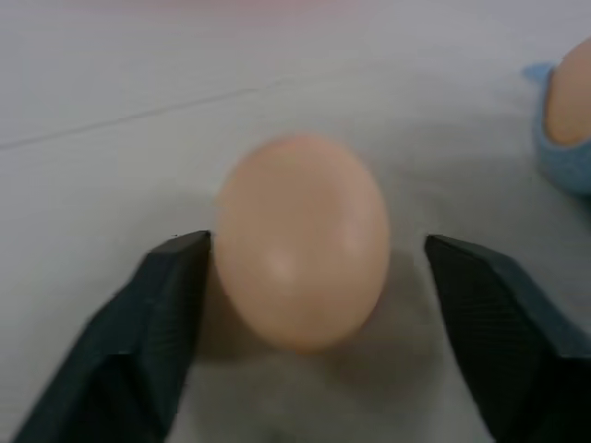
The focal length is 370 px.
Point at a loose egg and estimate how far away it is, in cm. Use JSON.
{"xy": [303, 240], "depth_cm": 7.1}
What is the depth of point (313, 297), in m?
0.070
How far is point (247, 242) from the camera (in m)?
0.073
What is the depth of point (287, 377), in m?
0.080
